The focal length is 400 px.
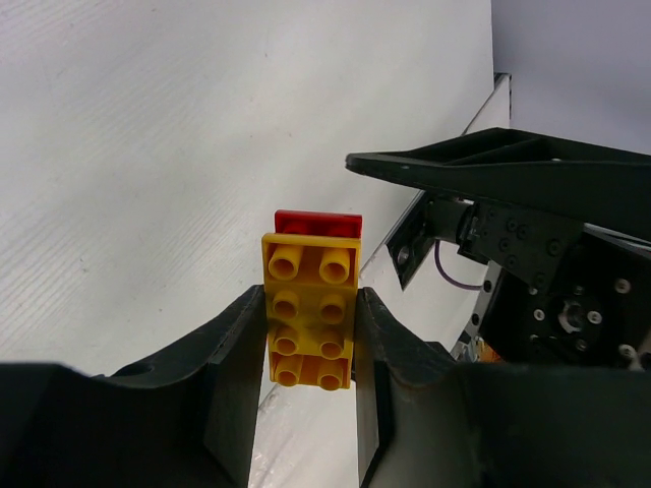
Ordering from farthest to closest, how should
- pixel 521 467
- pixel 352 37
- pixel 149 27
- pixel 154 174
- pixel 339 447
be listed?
pixel 339 447 → pixel 352 37 → pixel 154 174 → pixel 149 27 → pixel 521 467

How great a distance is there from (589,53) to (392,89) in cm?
36.4

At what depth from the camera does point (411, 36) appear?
1.438 ft

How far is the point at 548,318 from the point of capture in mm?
175

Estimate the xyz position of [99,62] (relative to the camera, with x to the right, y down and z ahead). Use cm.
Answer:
(-12.7, -10.8, 22.5)

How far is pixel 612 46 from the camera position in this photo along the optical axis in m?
0.56

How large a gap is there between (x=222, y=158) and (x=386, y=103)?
221mm

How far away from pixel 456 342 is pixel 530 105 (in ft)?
1.72

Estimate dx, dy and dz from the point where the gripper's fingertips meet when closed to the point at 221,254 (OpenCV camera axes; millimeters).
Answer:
(-79, -13, 187)

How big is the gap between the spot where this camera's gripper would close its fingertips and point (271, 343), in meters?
0.02

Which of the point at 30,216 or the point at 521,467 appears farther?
the point at 30,216

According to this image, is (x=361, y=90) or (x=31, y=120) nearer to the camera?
(x=31, y=120)

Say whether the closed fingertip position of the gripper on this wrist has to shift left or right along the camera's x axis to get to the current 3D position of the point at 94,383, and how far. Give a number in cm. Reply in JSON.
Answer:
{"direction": "left", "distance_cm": 1.8}

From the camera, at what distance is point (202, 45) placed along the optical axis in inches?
10.50

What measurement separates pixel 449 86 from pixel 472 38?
0.08 m

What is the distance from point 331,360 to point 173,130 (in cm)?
20.4

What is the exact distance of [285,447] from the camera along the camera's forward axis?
1.681 feet

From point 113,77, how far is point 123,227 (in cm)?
9.3

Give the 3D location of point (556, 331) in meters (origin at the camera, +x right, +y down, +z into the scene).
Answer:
(0.103, 0.036, 0.172)

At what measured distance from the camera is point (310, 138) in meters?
0.37

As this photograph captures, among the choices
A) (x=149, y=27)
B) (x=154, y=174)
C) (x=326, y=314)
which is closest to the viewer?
(x=326, y=314)

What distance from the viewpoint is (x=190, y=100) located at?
27.3cm

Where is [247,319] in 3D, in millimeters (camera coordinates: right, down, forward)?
(-20, 19, 108)

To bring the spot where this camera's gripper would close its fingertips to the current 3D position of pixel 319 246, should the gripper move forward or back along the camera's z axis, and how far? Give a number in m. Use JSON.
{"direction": "back", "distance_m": 0.021}

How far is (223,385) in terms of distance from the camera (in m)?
0.08

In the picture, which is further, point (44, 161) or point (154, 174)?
point (154, 174)

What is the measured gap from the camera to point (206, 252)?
0.32 meters
